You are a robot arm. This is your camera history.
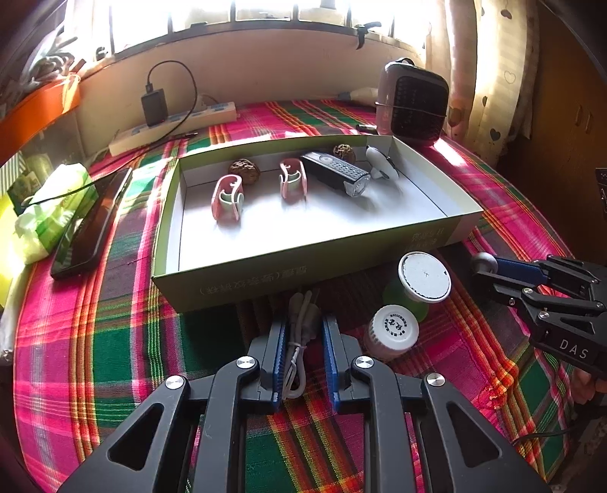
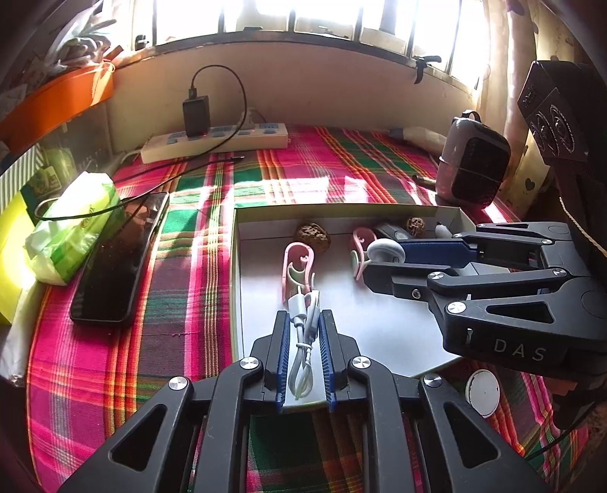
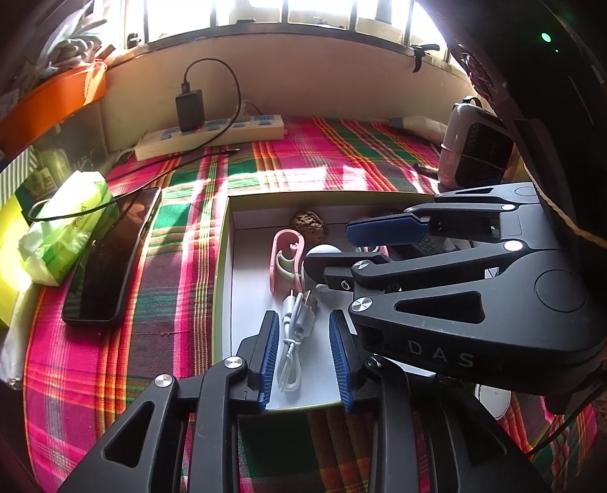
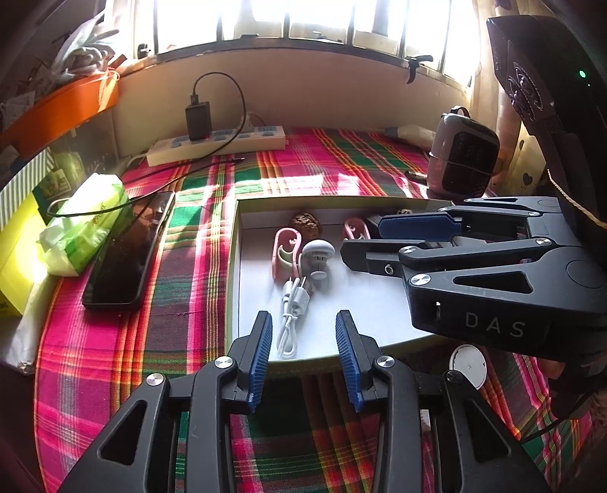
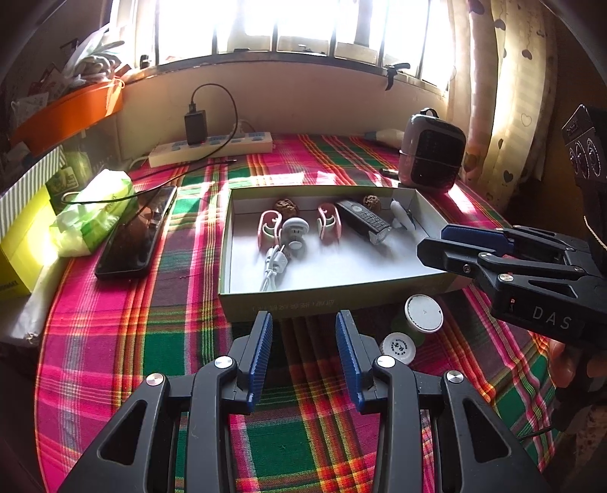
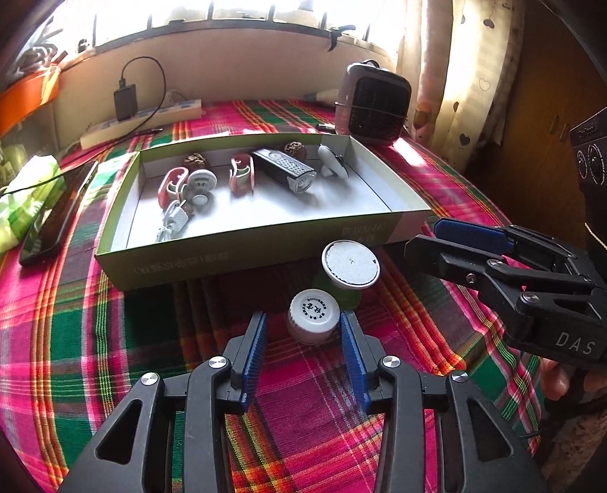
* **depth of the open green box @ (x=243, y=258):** 14 cm.
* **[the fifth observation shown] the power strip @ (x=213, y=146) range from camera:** 39 cm.
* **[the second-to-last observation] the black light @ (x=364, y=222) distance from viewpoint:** 24 cm.
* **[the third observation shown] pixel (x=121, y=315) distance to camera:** 13 cm.
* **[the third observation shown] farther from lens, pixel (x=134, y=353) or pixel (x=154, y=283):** Pixel (x=154, y=283).
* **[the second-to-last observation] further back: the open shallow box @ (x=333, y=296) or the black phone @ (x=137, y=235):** The black phone.
